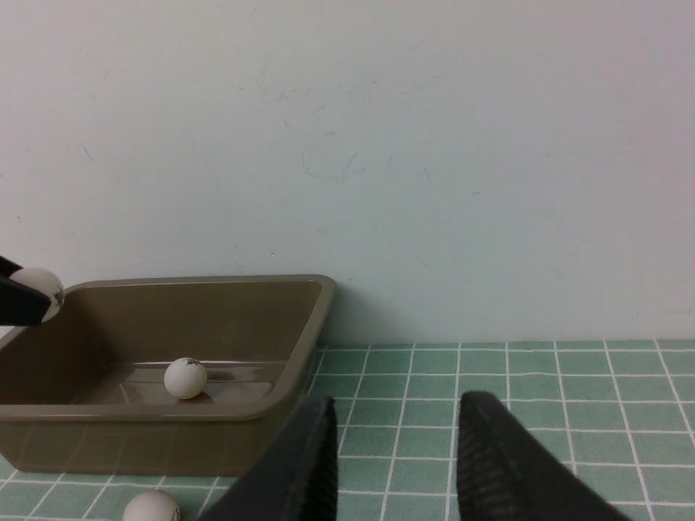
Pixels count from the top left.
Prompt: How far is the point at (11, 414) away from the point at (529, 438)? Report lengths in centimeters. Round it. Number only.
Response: 53

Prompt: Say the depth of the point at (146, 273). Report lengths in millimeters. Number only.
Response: 755

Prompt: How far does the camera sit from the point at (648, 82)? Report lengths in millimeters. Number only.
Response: 557

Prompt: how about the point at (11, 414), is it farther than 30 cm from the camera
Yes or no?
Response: yes

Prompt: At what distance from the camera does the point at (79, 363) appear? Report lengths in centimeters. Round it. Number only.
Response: 73

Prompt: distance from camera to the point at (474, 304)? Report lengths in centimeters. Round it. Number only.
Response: 69

